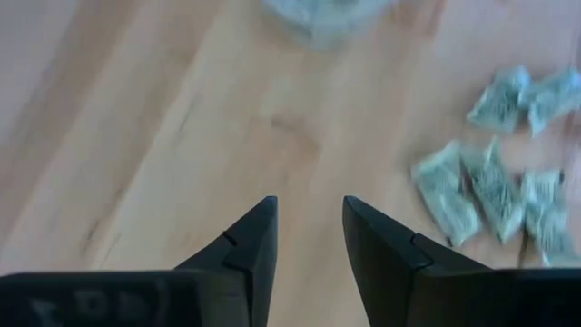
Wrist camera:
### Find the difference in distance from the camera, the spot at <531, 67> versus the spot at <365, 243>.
Roughly 10.5cm

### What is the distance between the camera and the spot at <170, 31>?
Roughly 17.6cm

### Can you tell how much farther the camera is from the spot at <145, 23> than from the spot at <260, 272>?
Roughly 10.7cm

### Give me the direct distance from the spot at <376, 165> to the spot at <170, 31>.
Roughly 14.6cm

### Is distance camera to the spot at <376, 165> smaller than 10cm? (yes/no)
No

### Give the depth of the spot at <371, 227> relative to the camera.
Roughly 8.4cm

